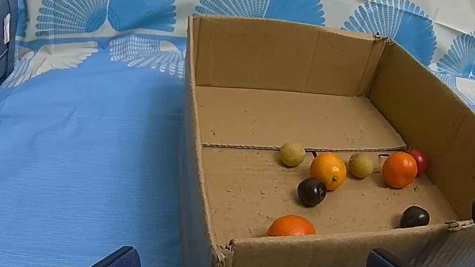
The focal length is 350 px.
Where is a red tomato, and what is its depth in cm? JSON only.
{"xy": [420, 156], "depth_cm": 37.0}
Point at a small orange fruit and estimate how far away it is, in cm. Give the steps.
Pixel: (326, 167)
Endpoints: (315, 157), (343, 181)
Span in pixels = √((343 − 315)² + (181 − 157)²) = 37 px
Real span ≈ 3.6 cm
Distance = focal length × real span ÷ span in pixels = 350 × 3.6 ÷ 37 = 34.1 cm
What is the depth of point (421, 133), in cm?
39.4
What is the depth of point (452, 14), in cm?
69.6
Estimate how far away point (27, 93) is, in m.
0.429
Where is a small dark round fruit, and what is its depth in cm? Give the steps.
Pixel: (310, 190)
Endpoints: (301, 181), (321, 201)
Span in pixels = √((321 − 301)² + (201 − 181)²) = 28 px
Real span ≈ 2.6 cm
Distance = focal length × real span ÷ span in pixels = 350 × 2.6 ÷ 28 = 32.5 cm
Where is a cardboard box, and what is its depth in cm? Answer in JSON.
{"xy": [266, 85], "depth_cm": 47.5}
